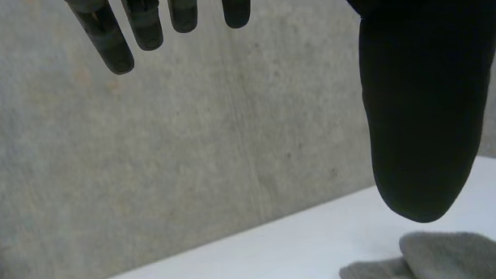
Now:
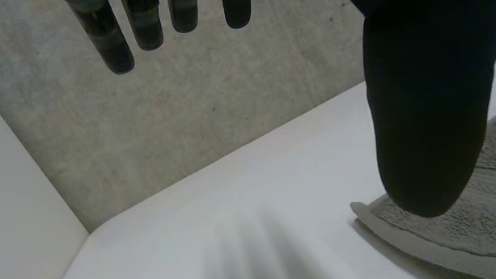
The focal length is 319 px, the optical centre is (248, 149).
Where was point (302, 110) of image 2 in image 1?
[249, 226]
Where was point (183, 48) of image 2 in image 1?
[156, 157]
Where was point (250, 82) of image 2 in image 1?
[209, 195]
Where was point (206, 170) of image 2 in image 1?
[151, 269]
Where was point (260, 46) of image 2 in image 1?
[224, 167]
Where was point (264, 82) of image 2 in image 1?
[222, 198]
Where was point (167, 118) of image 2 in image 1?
[126, 215]
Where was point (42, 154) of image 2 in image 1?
out of view
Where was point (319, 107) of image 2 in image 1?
[264, 227]
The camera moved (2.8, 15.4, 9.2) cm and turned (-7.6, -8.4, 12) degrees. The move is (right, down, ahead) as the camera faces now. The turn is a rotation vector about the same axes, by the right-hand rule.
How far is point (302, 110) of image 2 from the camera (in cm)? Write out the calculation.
In image 1: (249, 226)
Lens distortion: small
Without the rotation = (249, 226) rotated by (7.6, 8.4, -12) degrees = (307, 177)
Shift in y = 177 − 110 = 67 px
Pixels from centre = 177 − 149 = 28 px
Depth = (focal length × move down − pixels from centre × move ahead) ÷ shift = (319 × 15.4 − 28 × 9.2) ÷ 67 = (4912.6 − 257.6) ÷ 67 = 4655 ÷ 67 = 69.5 cm
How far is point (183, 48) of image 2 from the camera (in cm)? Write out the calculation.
In image 1: (156, 157)
Lens distortion: small
Without the rotation = (156, 157) rotated by (7.6, 8.4, -12) degrees = (204, 129)
Shift in y = 129 − 48 = 81 px
Pixels from centre = 129 − 149 = -20 px
Depth = (focal length × move down − pixels from centre × move ahead) ÷ shift = (319 × 15.4 − (-20) × 9.2) ÷ 81 = (4912.6 − (-184)) ÷ 81 = 5096.6 ÷ 81 = 62.9 cm
